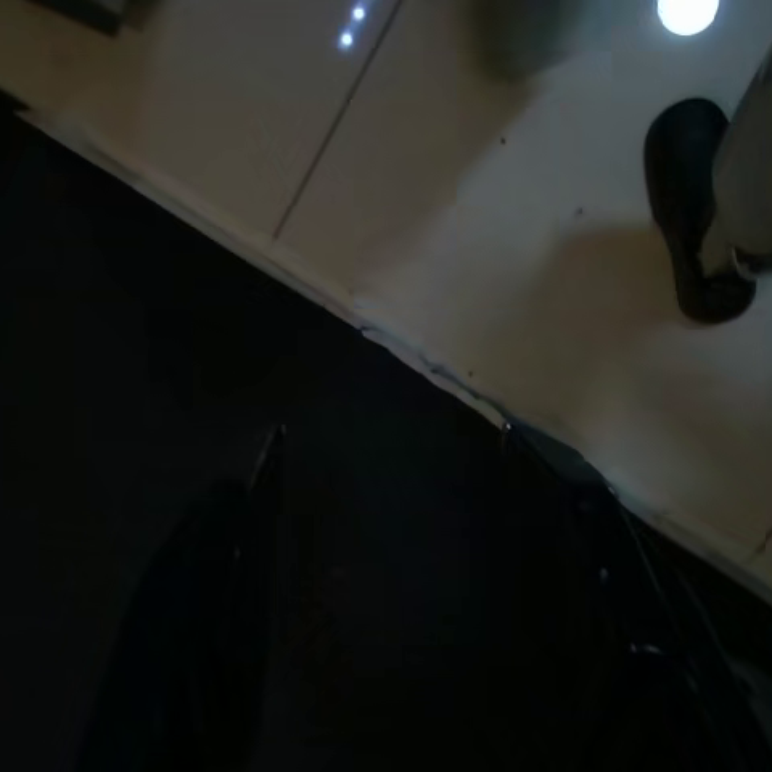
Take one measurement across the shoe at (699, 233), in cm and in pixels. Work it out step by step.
Actual span ≈ 19.1 cm
Endpoints: (677, 101), (715, 323)
Span in the image = √((715 - 677)² + (323 - 101)²) = 225 px
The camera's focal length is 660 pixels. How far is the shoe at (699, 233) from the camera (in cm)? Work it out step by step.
Depth = focal length × actual span / span in the image = 660 × 19.1 / 225 = 56.0 cm
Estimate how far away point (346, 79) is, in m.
0.597
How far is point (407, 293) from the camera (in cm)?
62.7
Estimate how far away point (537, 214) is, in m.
0.587
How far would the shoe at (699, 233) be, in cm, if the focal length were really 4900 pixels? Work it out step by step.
Depth = focal length × actual span / span in the image = 4900 × 19.1 / 225 = 416.0 cm
